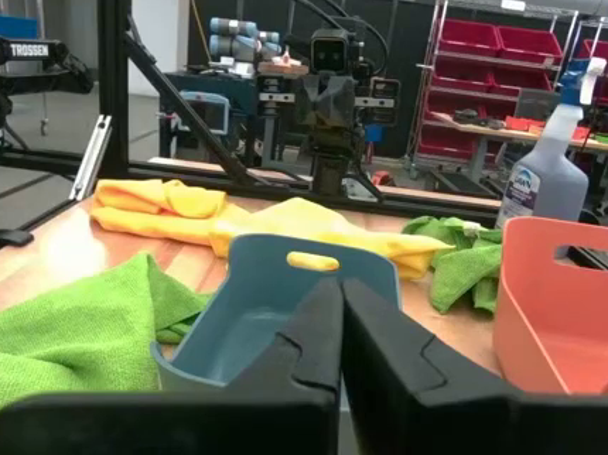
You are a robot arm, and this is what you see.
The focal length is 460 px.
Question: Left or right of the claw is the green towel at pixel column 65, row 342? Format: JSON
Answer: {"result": "left"}

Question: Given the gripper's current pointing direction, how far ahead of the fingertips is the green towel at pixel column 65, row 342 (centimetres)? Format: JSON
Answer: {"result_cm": 15.6}

